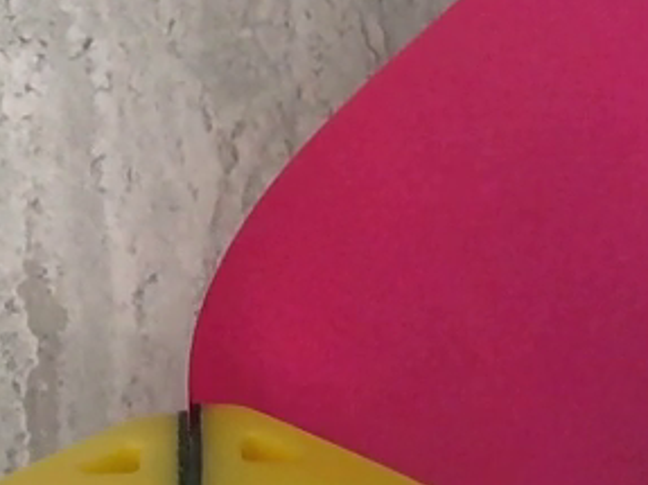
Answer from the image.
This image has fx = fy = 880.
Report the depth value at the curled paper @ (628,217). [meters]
It's about 0.138 m away.
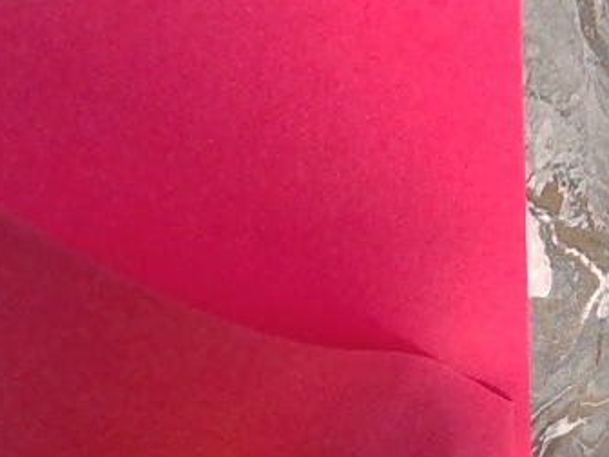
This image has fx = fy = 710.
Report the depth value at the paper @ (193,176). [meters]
It's about 0.067 m away.
